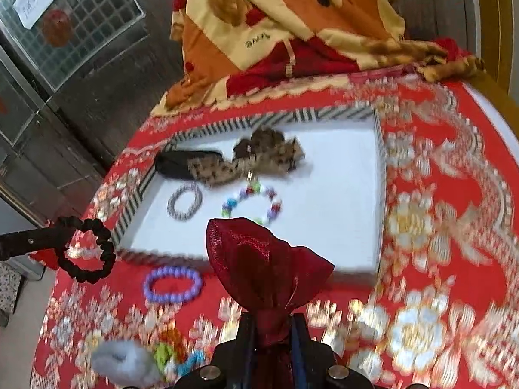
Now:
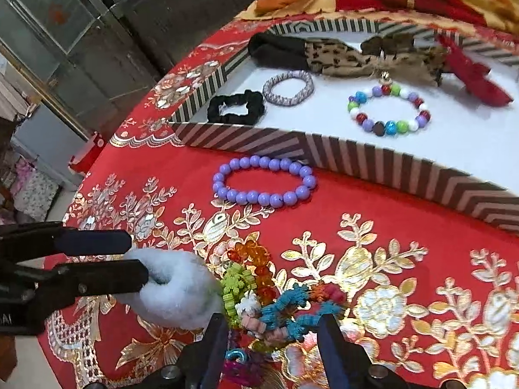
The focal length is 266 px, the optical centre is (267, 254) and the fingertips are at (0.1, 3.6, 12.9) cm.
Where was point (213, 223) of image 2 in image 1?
[148, 317]
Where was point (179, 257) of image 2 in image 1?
[128, 345]
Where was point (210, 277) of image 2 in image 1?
[148, 353]
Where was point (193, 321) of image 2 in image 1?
[143, 380]
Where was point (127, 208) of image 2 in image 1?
[92, 310]
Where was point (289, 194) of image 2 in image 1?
[187, 293]
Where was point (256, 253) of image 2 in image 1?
[174, 334]
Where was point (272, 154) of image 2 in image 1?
[175, 265]
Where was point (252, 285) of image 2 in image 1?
[173, 354]
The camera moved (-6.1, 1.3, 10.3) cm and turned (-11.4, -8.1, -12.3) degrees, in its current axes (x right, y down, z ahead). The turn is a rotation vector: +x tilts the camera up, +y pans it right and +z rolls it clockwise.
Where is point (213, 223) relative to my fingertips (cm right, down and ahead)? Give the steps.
Match in image 1: (148, 317)
Lens distortion: too large to triangulate
Estimated depth ~ 19.9 cm
Right of the camera = (x - centre x) * depth / focal length = (213 - 267) * 19.9 / 266 = -4.0 cm
Down from the camera = (y - centre y) * depth / focal length = (223 - 254) * 19.9 / 266 = -2.3 cm
From the fingertips = (right, down, depth) - fingertips = (-4.0, -2.3, 19.9) - (0.1, 3.6, 12.9) = (-4.1, -5.9, 7.0) cm
Would the fingertips close on that exact spot? no
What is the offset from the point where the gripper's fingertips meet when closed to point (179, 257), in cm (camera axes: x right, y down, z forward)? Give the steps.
Match in image 1: (128, 345)
Lens distortion: too large to triangulate
Estimated depth ~ 13.9 cm
Right of the camera ~ -4.8 cm
Down from the camera ~ 0.2 cm
From the fingertips = (right, down, depth) - fingertips = (-4.8, 0.2, 13.9) - (0.1, 3.6, 12.9) = (-4.9, -3.4, 1.0) cm
Would the fingertips close on that exact spot? no
